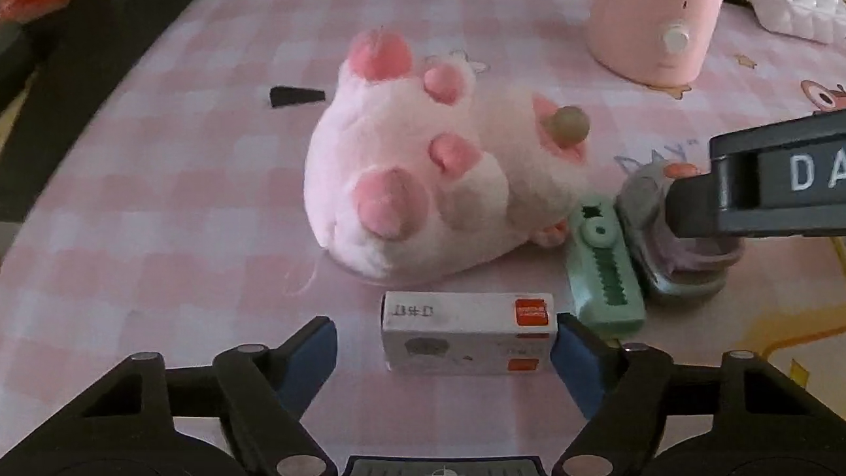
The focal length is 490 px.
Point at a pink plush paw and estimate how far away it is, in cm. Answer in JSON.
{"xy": [439, 181], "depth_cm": 15.0}
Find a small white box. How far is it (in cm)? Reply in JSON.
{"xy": [468, 331], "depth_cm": 14.8}
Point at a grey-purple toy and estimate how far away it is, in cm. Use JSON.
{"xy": [674, 240], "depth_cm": 16.5}
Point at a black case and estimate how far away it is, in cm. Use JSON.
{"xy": [112, 17], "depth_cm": 29.0}
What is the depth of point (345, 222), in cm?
14.7
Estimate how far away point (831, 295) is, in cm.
18.9
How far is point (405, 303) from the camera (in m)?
0.152
